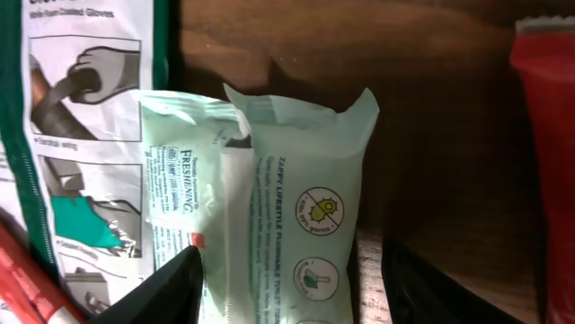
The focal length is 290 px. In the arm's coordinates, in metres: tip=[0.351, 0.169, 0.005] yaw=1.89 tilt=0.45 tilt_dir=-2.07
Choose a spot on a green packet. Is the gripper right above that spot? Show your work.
Green packet: at (305, 207)
Going straight down, the gripper lands at: (284, 267)
Offset right in the image ≈ 0.008 m
Offset up in the image ≈ 0.022 m
Image right, in the arm's axes = (cos(yaw), sin(yaw)) = (cos(1.89), sin(1.89)) = (-0.314, 0.949)
Image up, in the arm's axes = (-sin(yaw), cos(yaw)) = (-0.949, -0.314)
Move = offset right × image right + offset up × image up = 0.008 × (-0.314, 0.949) + 0.022 × (-0.949, -0.314) = (-0.023, 0.001) m
Target = tip + move = (0.351, 0.169) + (-0.023, 0.001) = (0.328, 0.170) m
Distance to move = √((-0.023)² + 0.001²) = 0.023 m
Lined up (within 0.02 m)? 0.023 ≥ 0.02, so no
